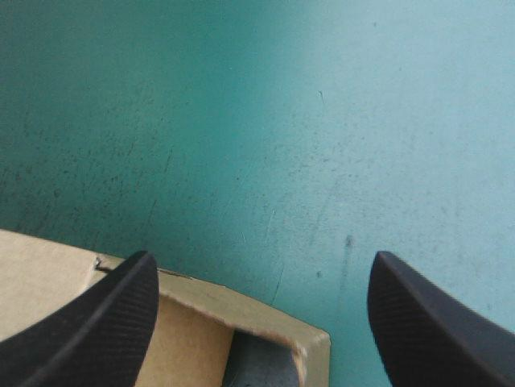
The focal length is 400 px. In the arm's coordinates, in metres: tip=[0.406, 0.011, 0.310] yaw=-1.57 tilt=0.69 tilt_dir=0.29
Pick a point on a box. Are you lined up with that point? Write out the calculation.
Box: at (217, 338)
Going straight down, the gripper lands at: (318, 291)
Offset right in the image ≈ -0.082 m
Offset up in the image ≈ -0.038 m
Image right, in the arm's axes = (cos(yaw), sin(yaw)) = (cos(-1.57), sin(-1.57)) = (0.001, -1.000)
Image up, in the arm's axes = (-sin(yaw), cos(yaw)) = (1.000, 0.001)
Move = offset right × image right + offset up × image up = -0.082 × (0.001, -1.000) + (-0.038) × (1.000, 0.001) = (-0.038, 0.082) m
Goal = tip + move = (0.406, 0.011) + (-0.038, 0.082) = (0.368, 0.093) m
Length of the move = √((-0.038)² + 0.082²) = 0.090 m
Lined up (within 0.02 m)? 0.090 ≥ 0.02, so no
